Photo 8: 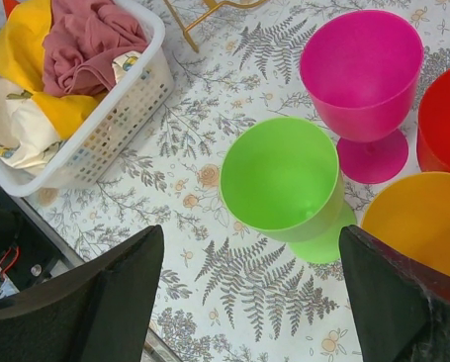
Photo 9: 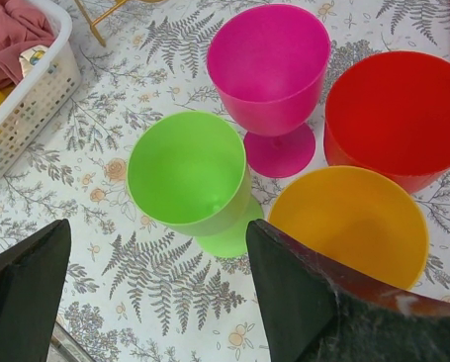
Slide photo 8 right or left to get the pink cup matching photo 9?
left
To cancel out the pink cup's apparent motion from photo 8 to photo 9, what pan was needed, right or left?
left
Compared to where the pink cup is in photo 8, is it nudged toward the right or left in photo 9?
left
